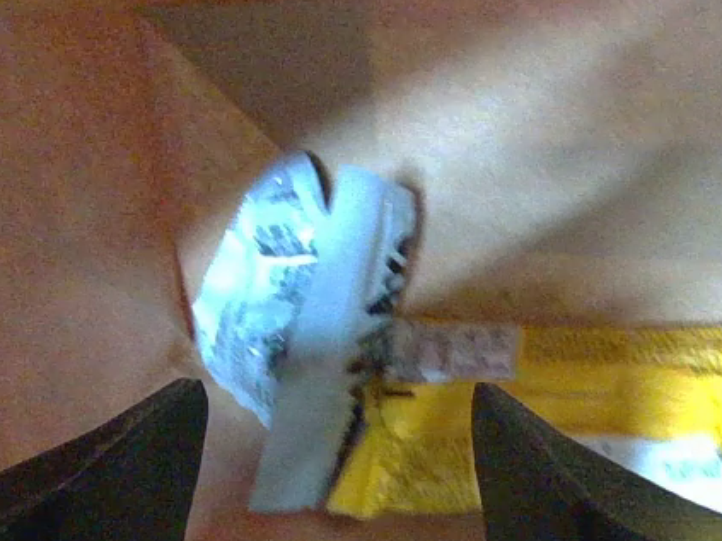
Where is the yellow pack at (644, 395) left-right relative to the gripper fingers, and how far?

About 72 millimetres right.

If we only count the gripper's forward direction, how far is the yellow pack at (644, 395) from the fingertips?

The yellow pack at (644, 395): 16 millimetres.

